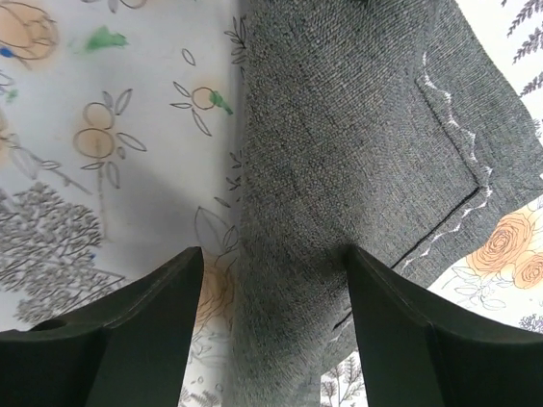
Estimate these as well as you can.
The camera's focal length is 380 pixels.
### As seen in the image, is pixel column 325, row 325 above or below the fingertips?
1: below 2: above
1

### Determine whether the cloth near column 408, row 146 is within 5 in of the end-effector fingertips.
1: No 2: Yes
2

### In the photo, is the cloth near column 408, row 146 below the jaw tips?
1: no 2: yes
1

